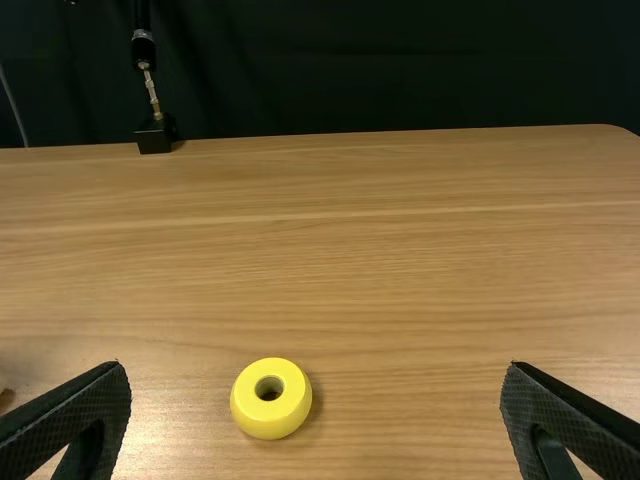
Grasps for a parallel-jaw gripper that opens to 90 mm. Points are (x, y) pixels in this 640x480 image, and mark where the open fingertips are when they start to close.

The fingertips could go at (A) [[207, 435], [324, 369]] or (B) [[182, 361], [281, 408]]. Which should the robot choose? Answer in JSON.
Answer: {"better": "A", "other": "finger_hits_object"}

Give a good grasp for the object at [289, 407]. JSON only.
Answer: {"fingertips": [[216, 418], [328, 391]]}

